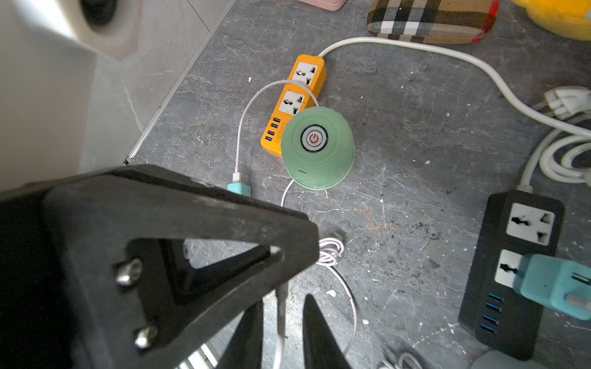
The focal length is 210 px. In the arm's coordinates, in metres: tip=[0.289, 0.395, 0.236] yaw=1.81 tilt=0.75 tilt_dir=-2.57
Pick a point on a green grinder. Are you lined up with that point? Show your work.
Green grinder: at (318, 147)
Spot straight below the gripper: (329, 259)
Error right in the picture ≈ 0.003 m
Error up in the picture ≈ 0.114 m
Picture right, in the arm's axes = (cos(yaw), sin(yaw)) = (cos(1.81), sin(1.81)) = (-0.237, 0.972)
Picture up, in the arm's axes = (-sin(yaw), cos(yaw)) = (-0.972, -0.237)
Move = error right × picture right + error up × picture up = 0.003 × (-0.237, 0.972) + 0.114 × (-0.972, -0.237) = (-0.112, -0.024) m
New position = tip + move = (0.289, 0.395) + (-0.112, -0.024) = (0.177, 0.371) m
Distance to move = √((-0.112)² + (-0.024)²) = 0.115 m
Lined up (within 0.02 m)? 0.115 ≥ 0.02, so no
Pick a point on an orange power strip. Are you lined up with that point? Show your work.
Orange power strip: at (299, 91)
Spot straight below the gripper: (329, 259)
Error right in the picture ≈ -0.033 m
Error up in the picture ≈ 0.239 m
Picture right, in the arm's axes = (cos(yaw), sin(yaw)) = (cos(1.81), sin(1.81)) = (-0.237, 0.972)
Picture up, in the arm's axes = (-sin(yaw), cos(yaw)) = (-0.972, -0.237)
Move = error right × picture right + error up × picture up = -0.033 × (-0.237, 0.972) + 0.239 × (-0.972, -0.237) = (-0.224, -0.089) m
New position = tip + move = (0.289, 0.395) + (-0.224, -0.089) = (0.065, 0.306) m
Distance to move = √((-0.224)² + (-0.089)²) = 0.241 m
Lined up (within 0.02 m)? 0.241 ≥ 0.02, so no
